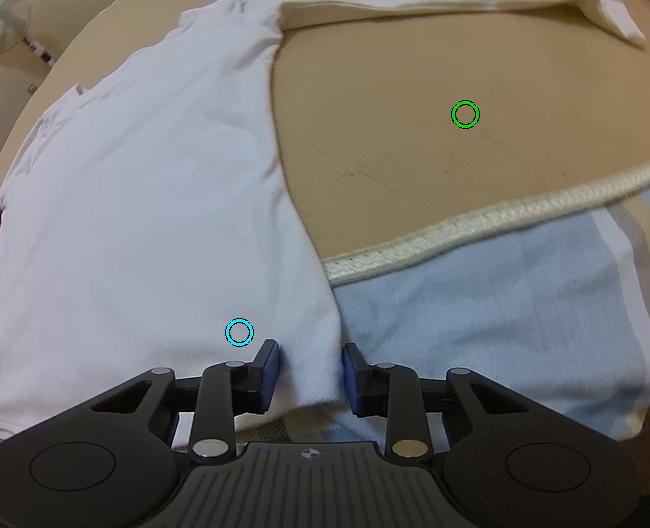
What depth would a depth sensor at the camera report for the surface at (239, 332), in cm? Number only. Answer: 14.5
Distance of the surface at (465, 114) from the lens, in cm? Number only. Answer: 19.4
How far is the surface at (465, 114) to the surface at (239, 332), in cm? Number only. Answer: 19.0
